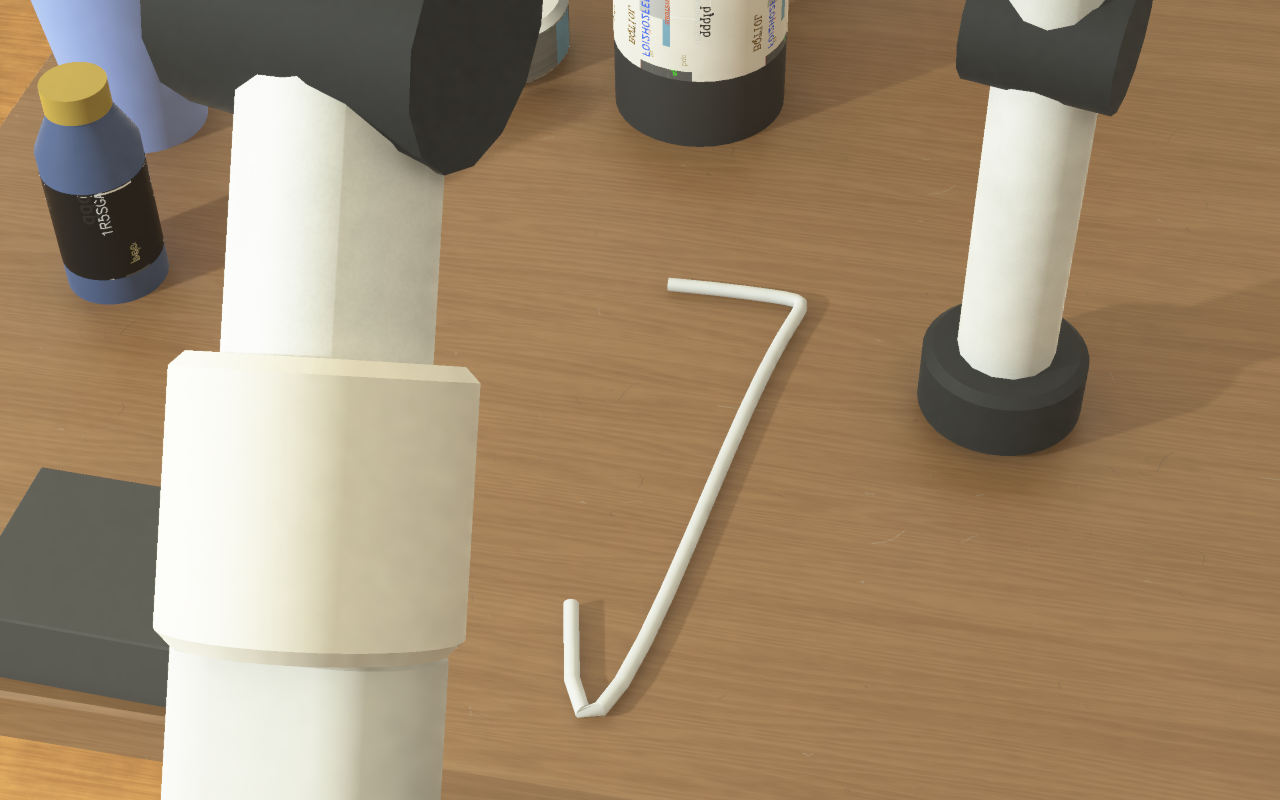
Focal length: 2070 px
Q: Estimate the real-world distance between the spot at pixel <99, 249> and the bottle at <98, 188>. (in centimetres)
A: ~3.5 centimetres.
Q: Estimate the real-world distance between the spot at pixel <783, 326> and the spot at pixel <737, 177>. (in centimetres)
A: ~11.8 centimetres.
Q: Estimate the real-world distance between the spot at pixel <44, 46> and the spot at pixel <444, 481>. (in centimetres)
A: ~254.8 centimetres.
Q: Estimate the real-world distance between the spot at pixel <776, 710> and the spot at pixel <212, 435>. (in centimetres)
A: ~44.9 centimetres.
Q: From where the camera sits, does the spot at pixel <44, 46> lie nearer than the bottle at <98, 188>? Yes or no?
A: No.
